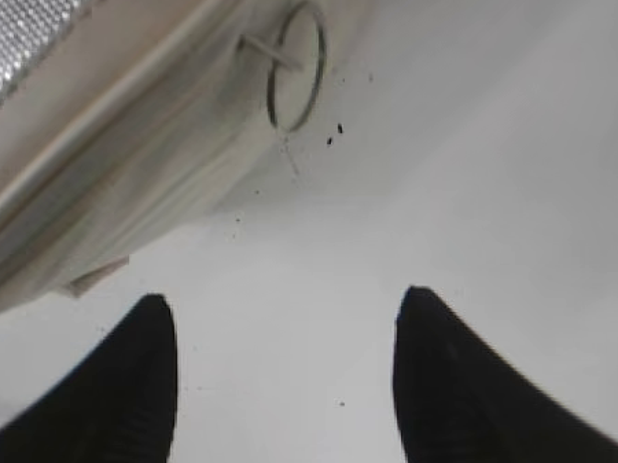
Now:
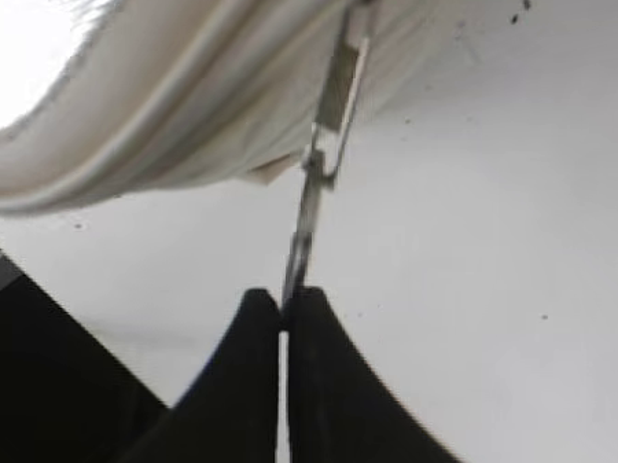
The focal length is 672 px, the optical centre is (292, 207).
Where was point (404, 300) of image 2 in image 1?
[231, 385]
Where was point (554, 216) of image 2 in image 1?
[361, 315]
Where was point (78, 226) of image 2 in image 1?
out of view
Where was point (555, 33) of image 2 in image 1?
[363, 156]
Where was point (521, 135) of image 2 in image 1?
[334, 241]
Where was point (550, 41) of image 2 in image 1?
[358, 163]
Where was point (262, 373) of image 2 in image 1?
on the gripper
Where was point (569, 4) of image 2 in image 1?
[374, 133]
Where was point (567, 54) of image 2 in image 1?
[373, 175]
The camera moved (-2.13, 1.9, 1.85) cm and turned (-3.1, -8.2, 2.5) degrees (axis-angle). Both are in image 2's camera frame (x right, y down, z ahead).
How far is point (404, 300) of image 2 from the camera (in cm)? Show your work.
Match in image 1: (231, 385)
Lens distortion: small
With the camera's turn undone = (231, 385) rotated by (3.1, 8.2, -2.5) degrees = (334, 347)
Disparity in x = 334 − 404 = -70 px
Pixels from centre = 334 − 292 = 42 px
Depth = (focal length × move right − pixels from centre × move ahead) / disparity = (672 × (-2.13) − 42 × 1.85) / (-70) = (-1431.36 − 77.7) / (-70) = -1509.06 / (-70) = 21.6 cm
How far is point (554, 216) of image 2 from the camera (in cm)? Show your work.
Match in image 1: (361, 315)
Lens distortion: small
With the camera's turn undone = (361, 315) rotated by (3.1, 8.2, -2.5) degrees = (463, 275)
Disparity in x = 463 − 554 = -91 px
Pixels from centre = 463 − 292 = 171 px
Depth = (focal length × move right − pixels from centre × move ahead) / disparity = (672 × (-2.13) − 171 × 1.85) / (-91) = (-1431.36 − 316.35) / (-91) = -1747.71 / (-91) = 19.2 cm
